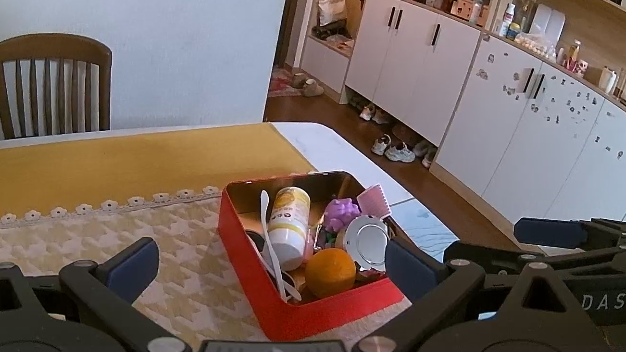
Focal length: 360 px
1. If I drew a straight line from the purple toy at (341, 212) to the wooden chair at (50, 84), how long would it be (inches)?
41.2 in
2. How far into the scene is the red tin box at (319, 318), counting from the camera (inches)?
12.3 in
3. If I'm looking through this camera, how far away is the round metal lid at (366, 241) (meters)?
0.393 m
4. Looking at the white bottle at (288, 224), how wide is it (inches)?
1.9 in
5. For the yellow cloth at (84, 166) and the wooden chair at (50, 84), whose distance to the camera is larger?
the wooden chair
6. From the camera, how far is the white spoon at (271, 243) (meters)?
0.371 m
